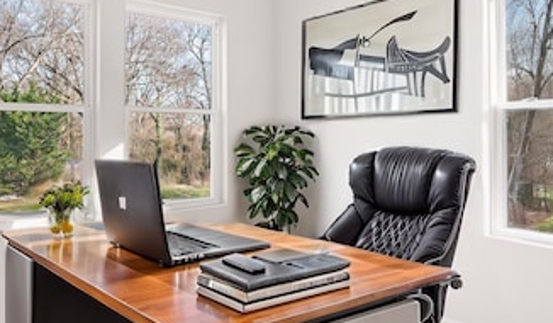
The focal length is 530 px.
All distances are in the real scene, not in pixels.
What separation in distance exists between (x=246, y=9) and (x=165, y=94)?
1.01 m

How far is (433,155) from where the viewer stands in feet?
8.35

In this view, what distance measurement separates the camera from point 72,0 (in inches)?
126

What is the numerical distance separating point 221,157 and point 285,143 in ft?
1.68

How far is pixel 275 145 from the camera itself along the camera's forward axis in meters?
3.98

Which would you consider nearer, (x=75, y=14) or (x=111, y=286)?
(x=111, y=286)

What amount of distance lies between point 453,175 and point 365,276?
0.92 m

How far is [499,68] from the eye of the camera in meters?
3.28

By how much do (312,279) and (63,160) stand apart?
2.32m

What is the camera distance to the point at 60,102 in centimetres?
320

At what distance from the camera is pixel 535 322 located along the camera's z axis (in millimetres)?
3121

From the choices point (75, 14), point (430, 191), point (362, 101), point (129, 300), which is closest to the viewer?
point (129, 300)

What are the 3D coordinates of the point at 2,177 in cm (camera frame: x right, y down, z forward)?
(-163, 10, 297)

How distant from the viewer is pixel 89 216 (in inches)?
131

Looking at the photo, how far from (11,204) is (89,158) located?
1.86 ft

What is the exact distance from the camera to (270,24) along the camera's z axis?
14.4 ft

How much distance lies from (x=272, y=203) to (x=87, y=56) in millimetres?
1678

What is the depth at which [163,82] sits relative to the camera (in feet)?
12.4

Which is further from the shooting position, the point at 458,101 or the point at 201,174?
the point at 201,174

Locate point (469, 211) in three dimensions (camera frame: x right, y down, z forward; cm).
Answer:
(109, 28, 337)

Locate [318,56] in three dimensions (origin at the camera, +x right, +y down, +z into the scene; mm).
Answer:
(297, -791, 4090)

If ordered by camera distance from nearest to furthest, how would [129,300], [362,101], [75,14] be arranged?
[129,300], [75,14], [362,101]
